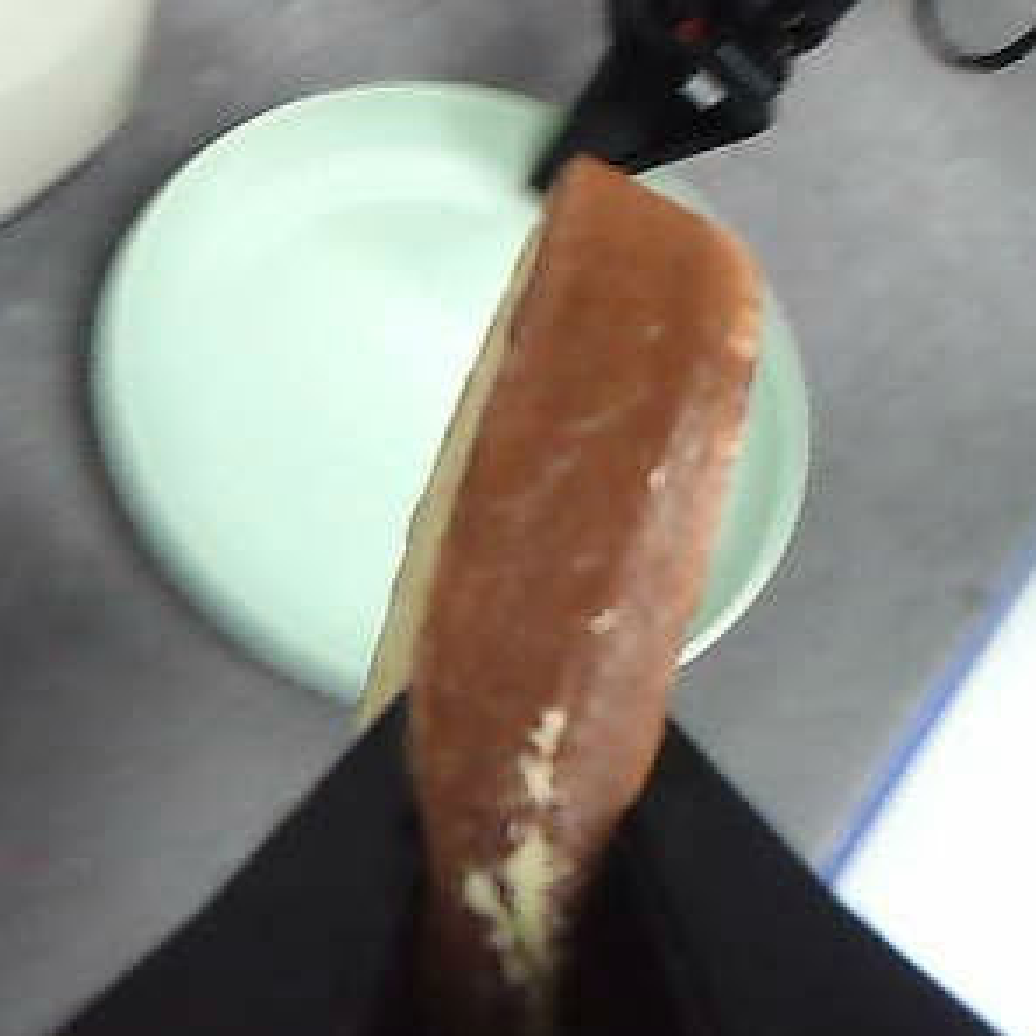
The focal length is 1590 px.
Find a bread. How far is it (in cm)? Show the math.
Pixel: (561, 533)
Opposite edges: (434, 1024), (651, 194)
Span in pixels = sqrt((651 - 434)^2 + (1024 - 194)^2) = 858 px
Actual span ≈ 5.2 cm
Distance from the camera = focal length * actual span / span in pixels = 1590 * 5.2 / 858 = 9.6 cm
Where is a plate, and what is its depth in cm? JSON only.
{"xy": [299, 299], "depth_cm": 47.4}
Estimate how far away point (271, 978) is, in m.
0.079
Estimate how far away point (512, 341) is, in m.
0.099
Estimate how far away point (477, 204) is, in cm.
52.0
